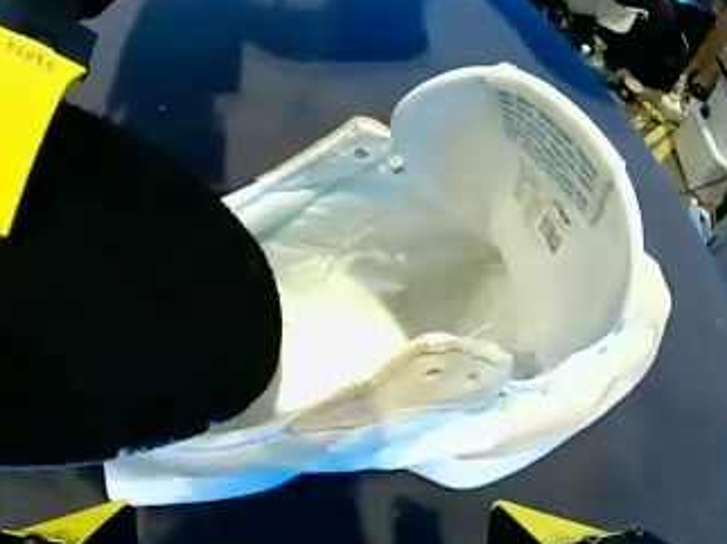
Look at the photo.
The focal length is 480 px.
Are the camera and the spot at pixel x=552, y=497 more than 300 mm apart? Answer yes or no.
No
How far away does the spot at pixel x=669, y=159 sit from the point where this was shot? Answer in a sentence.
From the lens, the spot at pixel x=669, y=159 is about 1713 mm away.
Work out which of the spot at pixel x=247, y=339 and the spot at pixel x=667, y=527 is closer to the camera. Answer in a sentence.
In this photo, of the spot at pixel x=247, y=339 and the spot at pixel x=667, y=527, the one closer to the camera is the spot at pixel x=247, y=339.
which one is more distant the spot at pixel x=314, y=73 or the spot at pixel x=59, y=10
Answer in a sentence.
Between the spot at pixel x=314, y=73 and the spot at pixel x=59, y=10, the greater distance from the camera belongs to the spot at pixel x=314, y=73.
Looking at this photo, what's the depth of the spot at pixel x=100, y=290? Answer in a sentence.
The spot at pixel x=100, y=290 has a depth from the camera of 89 mm.
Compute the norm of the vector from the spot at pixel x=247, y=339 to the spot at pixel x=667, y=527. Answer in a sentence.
In the real scene, the spot at pixel x=247, y=339 and the spot at pixel x=667, y=527 are separated by 254 mm, point to point.
